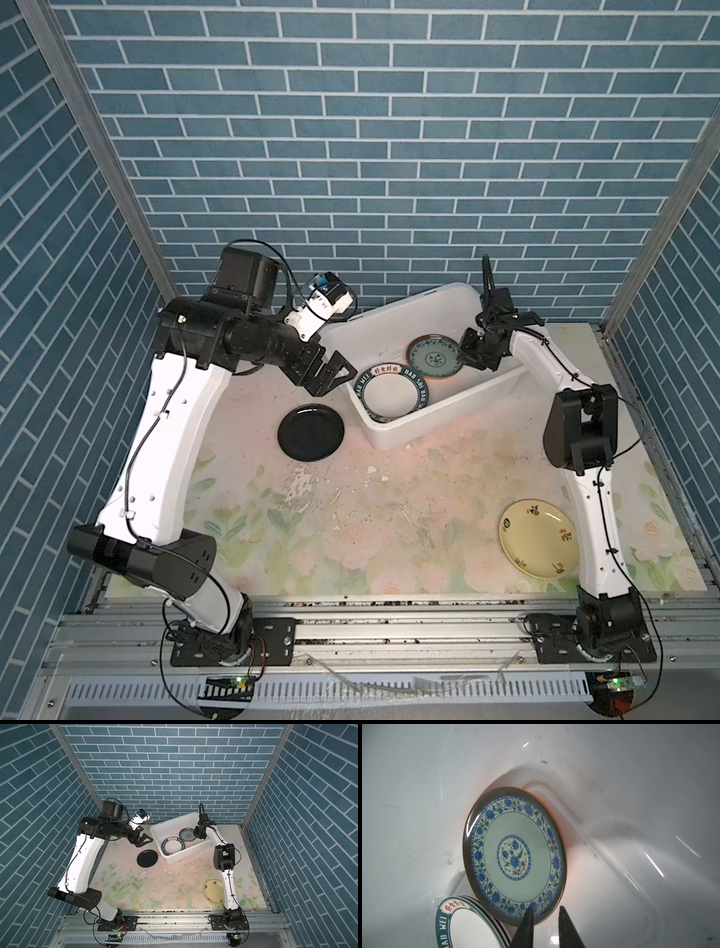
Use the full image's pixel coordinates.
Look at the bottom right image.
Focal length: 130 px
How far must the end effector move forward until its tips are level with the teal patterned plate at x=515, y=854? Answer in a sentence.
That'd be 5.8 cm.

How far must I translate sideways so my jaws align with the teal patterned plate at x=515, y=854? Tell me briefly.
3.1 cm to the left, roughly.

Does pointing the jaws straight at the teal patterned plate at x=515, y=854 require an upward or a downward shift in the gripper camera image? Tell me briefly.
Up.

